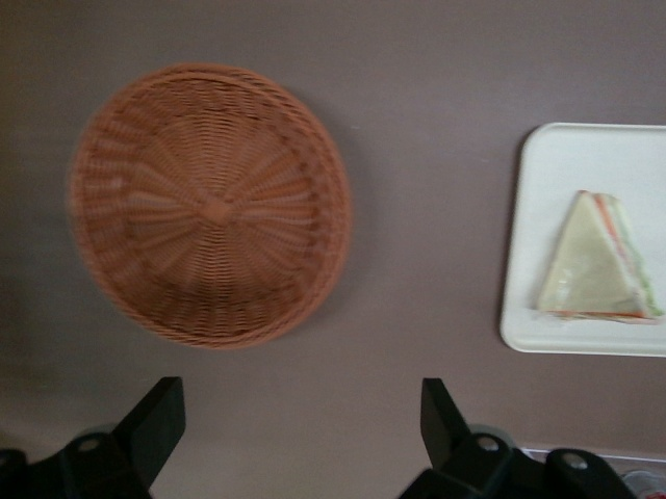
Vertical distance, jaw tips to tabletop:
0.31 m
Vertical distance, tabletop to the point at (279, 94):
0.05 m
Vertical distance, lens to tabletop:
0.46 m
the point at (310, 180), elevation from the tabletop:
0.02 m
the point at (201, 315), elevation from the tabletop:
0.03 m
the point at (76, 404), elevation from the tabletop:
0.00 m
